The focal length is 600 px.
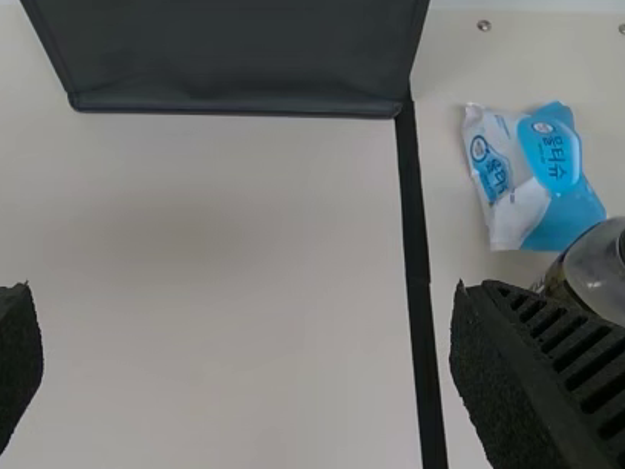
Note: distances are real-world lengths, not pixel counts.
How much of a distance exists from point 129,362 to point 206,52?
249 mm

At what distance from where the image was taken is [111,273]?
1.530ft

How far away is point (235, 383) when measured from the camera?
43.2 cm

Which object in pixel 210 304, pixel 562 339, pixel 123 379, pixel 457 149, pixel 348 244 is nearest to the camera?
pixel 562 339

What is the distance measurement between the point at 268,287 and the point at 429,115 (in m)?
0.220

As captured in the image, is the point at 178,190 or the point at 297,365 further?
the point at 178,190

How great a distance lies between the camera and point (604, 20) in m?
0.617

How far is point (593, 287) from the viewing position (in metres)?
0.346

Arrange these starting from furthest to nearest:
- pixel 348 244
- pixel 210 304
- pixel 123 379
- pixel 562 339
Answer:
1. pixel 348 244
2. pixel 210 304
3. pixel 123 379
4. pixel 562 339

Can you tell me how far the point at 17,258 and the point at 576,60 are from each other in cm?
53.6

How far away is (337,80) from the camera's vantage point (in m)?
0.511

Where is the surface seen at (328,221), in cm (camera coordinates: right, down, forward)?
(1.3, -1.0, 49.7)

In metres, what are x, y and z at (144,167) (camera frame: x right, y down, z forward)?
(-0.144, -0.057, 0.512)

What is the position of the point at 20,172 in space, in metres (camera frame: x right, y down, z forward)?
(-0.249, -0.053, 0.504)

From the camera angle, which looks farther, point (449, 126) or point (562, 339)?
point (449, 126)

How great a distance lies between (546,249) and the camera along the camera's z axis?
47.3 centimetres

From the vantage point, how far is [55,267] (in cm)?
46.6

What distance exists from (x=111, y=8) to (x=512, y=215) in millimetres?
336

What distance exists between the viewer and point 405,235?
0.495 metres

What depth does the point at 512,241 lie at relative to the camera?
0.466 m

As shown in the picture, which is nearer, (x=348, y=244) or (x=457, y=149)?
(x=348, y=244)

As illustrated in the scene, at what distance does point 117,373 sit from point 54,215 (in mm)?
148

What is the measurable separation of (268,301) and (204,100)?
7.58 inches
